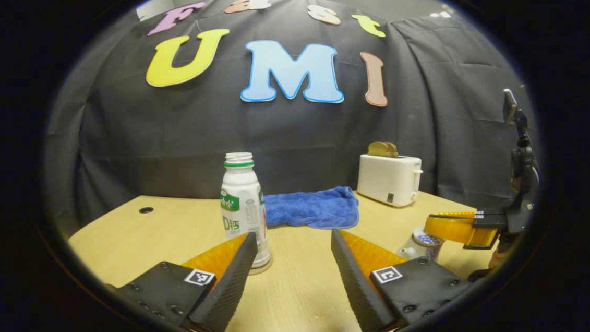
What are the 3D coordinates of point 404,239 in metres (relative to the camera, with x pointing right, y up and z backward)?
(0.240, -0.182, -0.273)

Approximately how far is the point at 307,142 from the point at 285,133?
0.083 m

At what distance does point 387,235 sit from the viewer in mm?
306

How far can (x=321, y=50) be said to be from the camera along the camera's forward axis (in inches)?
20.51

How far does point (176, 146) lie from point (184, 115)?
0.410ft

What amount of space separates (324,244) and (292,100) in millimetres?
499

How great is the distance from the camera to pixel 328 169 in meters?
0.607

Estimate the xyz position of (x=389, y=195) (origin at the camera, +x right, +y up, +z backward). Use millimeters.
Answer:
(301, -108, -466)

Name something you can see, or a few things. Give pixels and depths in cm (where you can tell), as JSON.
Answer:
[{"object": "round coaster", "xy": [261, 268], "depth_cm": 22.2}, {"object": "white toaster", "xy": [390, 179], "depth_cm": 46.4}, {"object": "blue cloth", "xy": [315, 207], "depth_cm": 42.7}, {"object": "uncapped water bottle", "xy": [244, 205]}, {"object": "small white teapot", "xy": [417, 244]}, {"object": "wooden table", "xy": [294, 294]}]

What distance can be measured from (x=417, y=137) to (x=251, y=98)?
815mm

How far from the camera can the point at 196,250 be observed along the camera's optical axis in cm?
25.1

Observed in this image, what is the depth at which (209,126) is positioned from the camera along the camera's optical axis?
490 mm

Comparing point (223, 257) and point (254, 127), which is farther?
point (254, 127)

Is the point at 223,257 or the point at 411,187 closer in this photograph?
the point at 223,257

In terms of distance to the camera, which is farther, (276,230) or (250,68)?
(250,68)

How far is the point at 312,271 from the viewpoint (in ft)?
0.719

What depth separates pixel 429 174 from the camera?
649 mm

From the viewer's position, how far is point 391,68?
0.615 m
